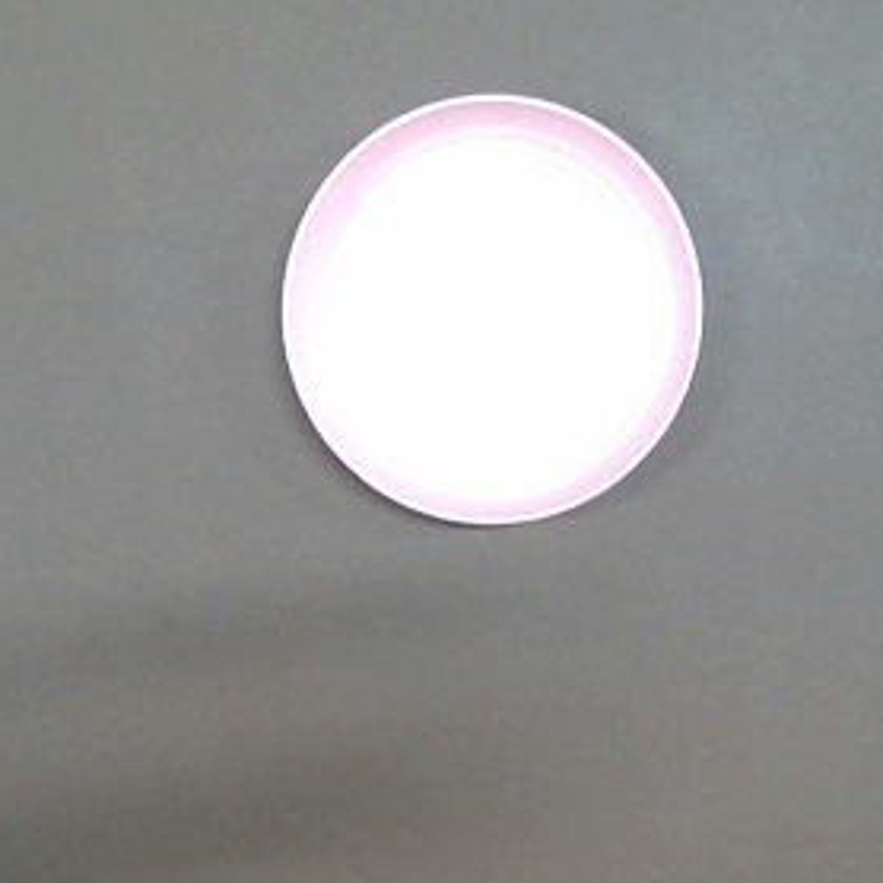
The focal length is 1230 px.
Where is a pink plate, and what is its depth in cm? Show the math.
Position in the image: (493, 306)
Edge pixels: (490, 96), (490, 525)
Size in pixels = 525 − 96 = 429 px
Real size ≈ 19.7 cm
Depth = focal length × real size / size in pixels = 1230 × 19.7 / 429 = 56.5 cm
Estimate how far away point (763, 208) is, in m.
0.58
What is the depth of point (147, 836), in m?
0.65
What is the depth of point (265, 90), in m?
0.58
